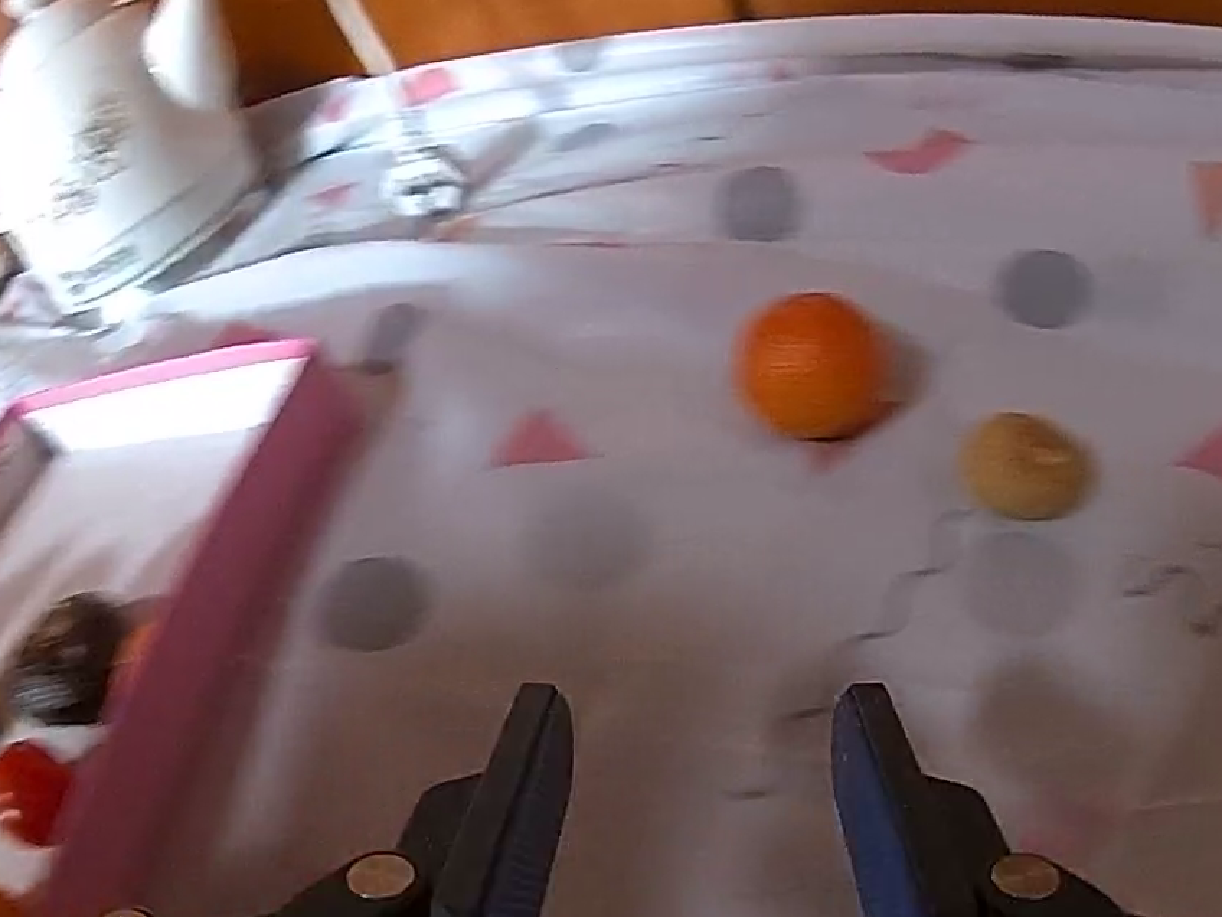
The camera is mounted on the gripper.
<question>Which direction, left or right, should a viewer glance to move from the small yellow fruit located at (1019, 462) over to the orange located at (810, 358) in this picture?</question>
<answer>left</answer>
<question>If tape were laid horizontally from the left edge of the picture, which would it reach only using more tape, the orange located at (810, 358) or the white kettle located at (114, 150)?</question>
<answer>the orange</answer>
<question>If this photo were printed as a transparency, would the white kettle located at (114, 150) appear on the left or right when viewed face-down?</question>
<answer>right</answer>
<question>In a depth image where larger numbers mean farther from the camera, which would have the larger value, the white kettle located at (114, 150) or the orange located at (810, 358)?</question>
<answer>the white kettle</answer>
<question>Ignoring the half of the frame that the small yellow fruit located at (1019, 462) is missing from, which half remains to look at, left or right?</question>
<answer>right</answer>
